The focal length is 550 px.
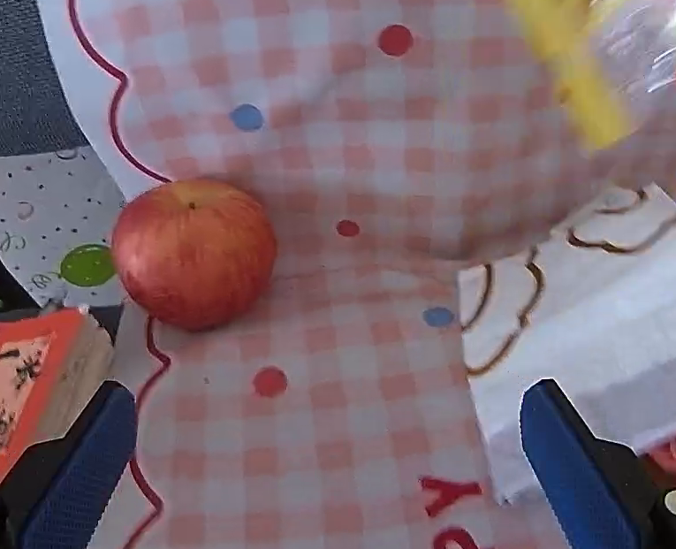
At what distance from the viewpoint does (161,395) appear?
0.234 metres

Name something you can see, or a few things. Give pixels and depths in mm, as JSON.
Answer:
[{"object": "red apple", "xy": [194, 253], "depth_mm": 234}, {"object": "white pack", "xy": [603, 339], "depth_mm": 192}, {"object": "orange book", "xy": [11, 406], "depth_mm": 198}]

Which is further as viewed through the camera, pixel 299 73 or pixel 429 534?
pixel 299 73

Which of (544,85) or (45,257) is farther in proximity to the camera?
(45,257)

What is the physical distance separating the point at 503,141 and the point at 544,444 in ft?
0.623

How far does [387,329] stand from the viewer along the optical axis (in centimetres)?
25.4

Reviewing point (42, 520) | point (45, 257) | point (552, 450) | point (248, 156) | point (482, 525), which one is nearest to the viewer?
point (42, 520)

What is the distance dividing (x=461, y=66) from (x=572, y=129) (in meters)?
0.081

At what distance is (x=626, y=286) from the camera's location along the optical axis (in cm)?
20.1

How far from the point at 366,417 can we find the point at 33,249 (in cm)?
32.3

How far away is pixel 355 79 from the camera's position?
0.756ft

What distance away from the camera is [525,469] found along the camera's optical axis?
0.616 feet

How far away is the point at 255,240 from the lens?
0.255m

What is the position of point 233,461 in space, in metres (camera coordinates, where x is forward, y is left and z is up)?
(0.210, 0.042, -0.076)

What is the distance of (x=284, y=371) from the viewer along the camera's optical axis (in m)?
0.242

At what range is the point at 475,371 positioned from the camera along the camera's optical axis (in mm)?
229

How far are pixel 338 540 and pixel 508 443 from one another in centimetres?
7.5

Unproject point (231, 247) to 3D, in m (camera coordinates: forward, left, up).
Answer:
(0.242, 0.048, 0.012)
